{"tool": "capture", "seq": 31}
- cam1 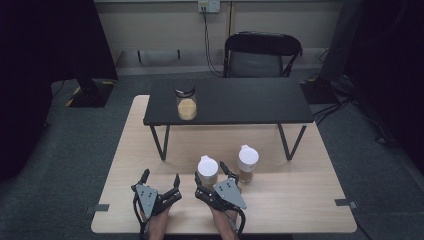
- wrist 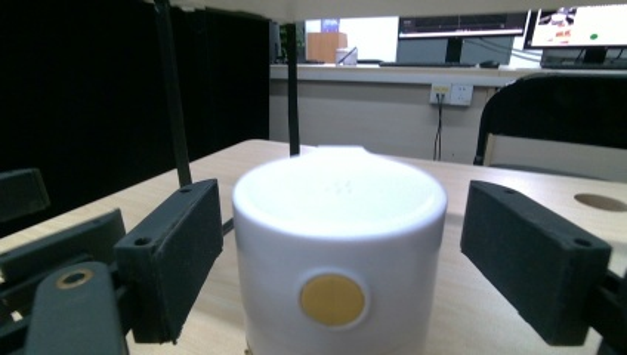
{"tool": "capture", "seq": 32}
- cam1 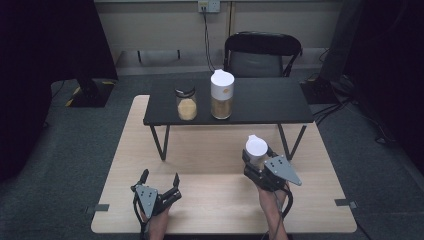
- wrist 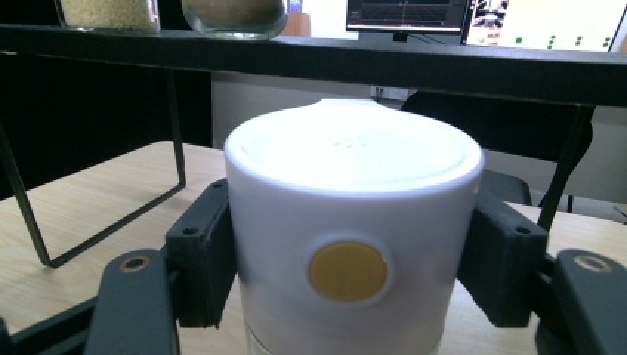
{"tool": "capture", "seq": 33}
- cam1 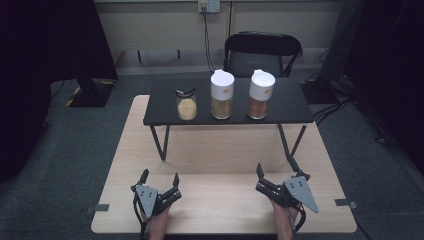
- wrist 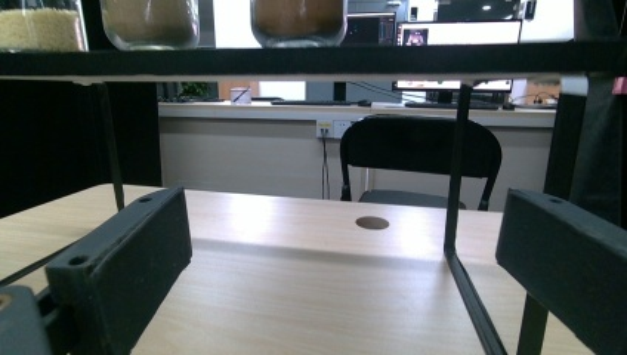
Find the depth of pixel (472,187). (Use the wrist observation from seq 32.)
6.6 cm.
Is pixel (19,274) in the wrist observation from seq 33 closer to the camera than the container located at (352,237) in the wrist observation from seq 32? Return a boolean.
False
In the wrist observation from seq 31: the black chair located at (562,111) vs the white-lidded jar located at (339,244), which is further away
The black chair.
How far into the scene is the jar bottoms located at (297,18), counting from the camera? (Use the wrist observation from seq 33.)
17.7 cm.
